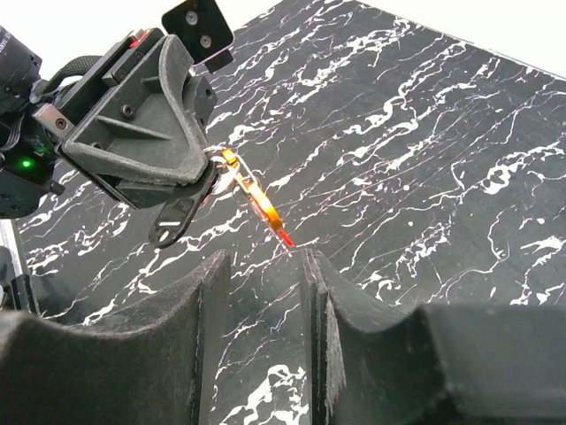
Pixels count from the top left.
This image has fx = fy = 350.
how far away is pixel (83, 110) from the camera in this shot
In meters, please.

0.199 m

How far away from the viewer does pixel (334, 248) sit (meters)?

0.388 m

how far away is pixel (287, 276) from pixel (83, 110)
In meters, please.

0.253 m

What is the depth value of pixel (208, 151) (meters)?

0.166 m

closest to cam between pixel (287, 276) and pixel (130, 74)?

pixel (130, 74)

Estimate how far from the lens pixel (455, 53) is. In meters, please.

0.510 m

